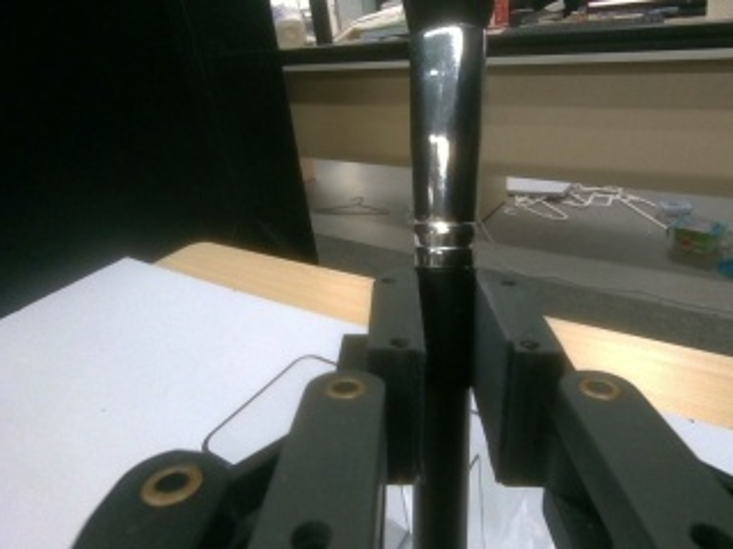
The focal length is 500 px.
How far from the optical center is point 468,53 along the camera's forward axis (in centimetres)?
8.8

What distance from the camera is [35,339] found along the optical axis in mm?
476

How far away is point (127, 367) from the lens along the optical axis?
416 millimetres

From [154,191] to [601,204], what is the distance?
71.96 inches

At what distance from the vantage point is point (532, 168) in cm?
160.3

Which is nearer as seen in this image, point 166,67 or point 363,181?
point 166,67

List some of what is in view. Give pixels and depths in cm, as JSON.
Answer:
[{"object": "polished silver ferrule", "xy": [445, 126], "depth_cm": 9.1}]

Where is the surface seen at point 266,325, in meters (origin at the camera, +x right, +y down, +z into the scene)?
(-0.085, 0.044, 0.435)

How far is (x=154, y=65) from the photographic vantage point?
3.583 ft

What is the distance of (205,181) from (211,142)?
4.02 inches

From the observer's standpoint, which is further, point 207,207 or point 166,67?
point 207,207

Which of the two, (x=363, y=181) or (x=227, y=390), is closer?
(x=227, y=390)

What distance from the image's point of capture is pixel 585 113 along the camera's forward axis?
1.42m

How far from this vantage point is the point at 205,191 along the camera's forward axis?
123.4 cm

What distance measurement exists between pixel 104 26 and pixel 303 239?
71.5 cm

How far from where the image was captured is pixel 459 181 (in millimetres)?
93

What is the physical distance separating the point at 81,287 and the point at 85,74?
59.2 cm

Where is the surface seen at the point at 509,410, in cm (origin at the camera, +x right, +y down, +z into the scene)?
(2.2, 2.1, 7.5)
